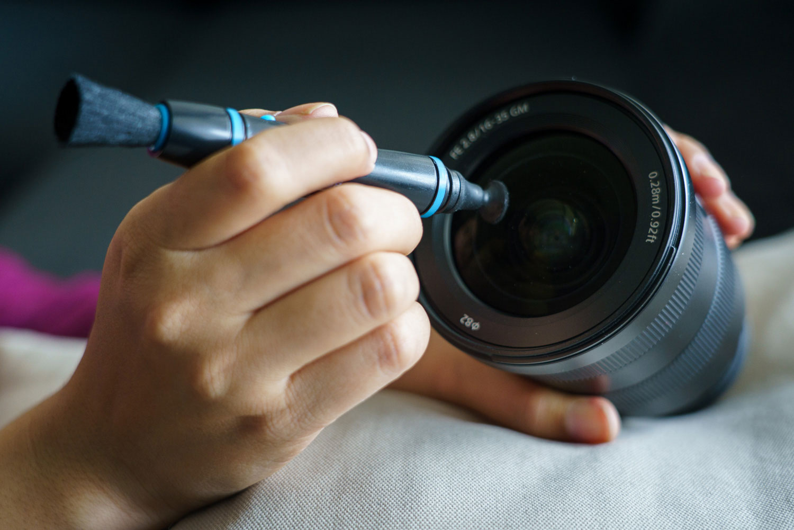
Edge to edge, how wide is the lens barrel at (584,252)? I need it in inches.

My estimate is 3.6 inches.

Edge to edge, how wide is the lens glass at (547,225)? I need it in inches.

My estimate is 2.5 inches.

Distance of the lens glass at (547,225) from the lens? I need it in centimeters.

I'd estimate 29.8 centimeters.

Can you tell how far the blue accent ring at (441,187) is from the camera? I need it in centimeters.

It's 26.3 centimeters away.

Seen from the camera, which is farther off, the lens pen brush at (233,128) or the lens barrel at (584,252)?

Farther: the lens barrel

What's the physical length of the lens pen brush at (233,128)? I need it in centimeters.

11.2 centimeters end to end.

